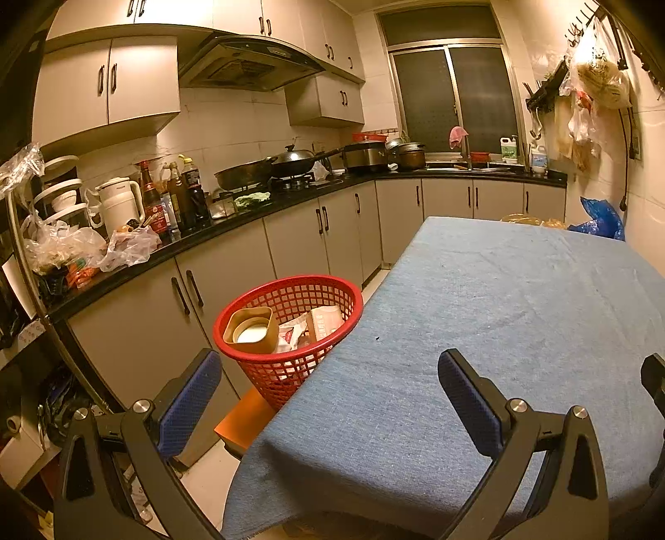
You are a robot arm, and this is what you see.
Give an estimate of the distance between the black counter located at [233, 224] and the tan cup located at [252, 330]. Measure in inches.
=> 23.4in
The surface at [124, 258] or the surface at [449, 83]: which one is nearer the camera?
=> The surface at [124, 258]
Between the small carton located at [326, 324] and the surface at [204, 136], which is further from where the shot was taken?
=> The surface at [204, 136]
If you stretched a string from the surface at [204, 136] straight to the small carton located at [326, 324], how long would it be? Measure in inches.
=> 52.7in
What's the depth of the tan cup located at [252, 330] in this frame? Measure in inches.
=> 13.3in
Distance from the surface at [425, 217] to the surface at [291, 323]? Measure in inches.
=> 62.4in
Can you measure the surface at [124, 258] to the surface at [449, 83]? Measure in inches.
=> 100.6in
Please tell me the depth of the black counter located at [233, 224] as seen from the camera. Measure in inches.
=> 32.5in
